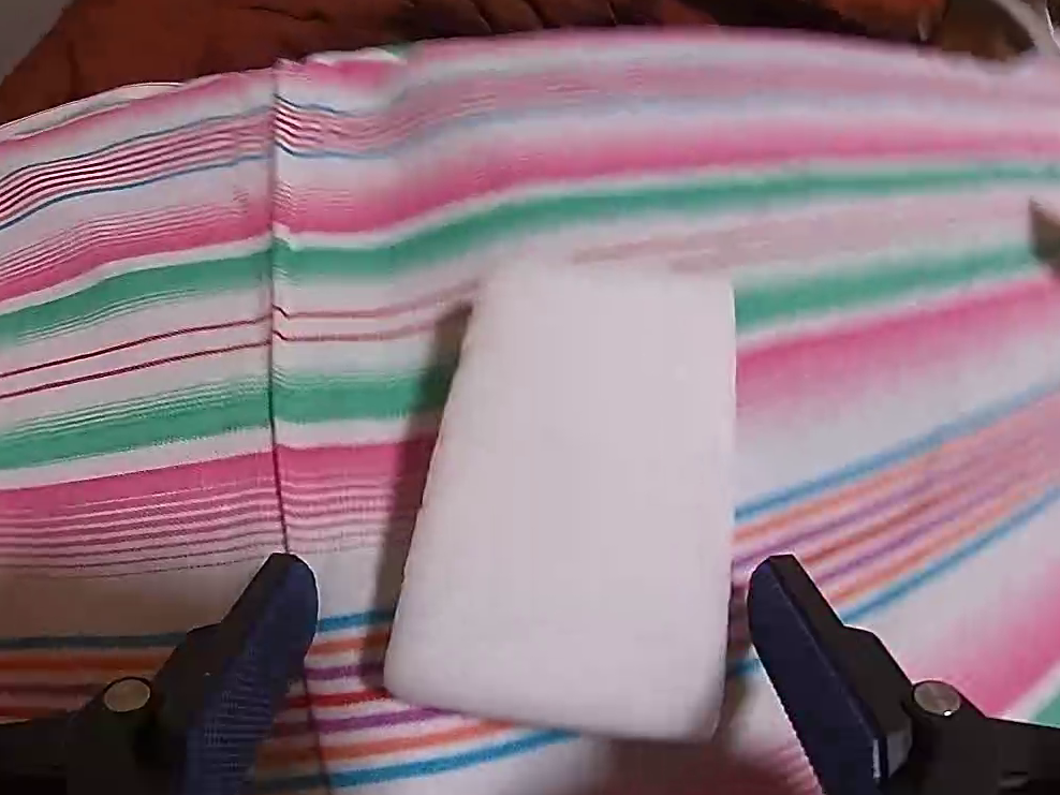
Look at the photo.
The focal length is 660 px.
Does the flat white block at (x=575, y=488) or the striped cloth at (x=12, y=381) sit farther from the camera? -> I think the striped cloth.
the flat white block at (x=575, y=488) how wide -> Around 5.7 cm, I'd say.
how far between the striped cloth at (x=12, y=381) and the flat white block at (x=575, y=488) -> They're about 15.2 cm apart.
